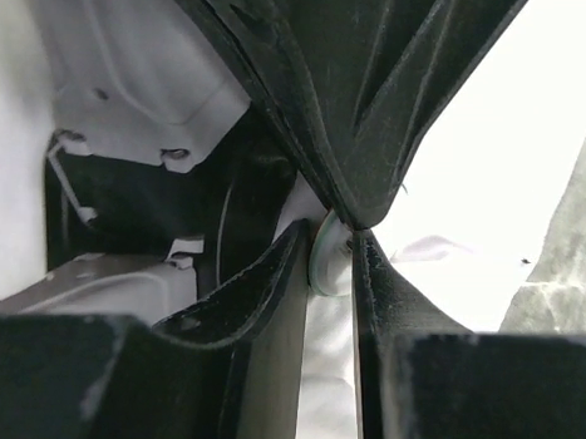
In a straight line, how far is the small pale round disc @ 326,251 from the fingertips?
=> 0.4 in.
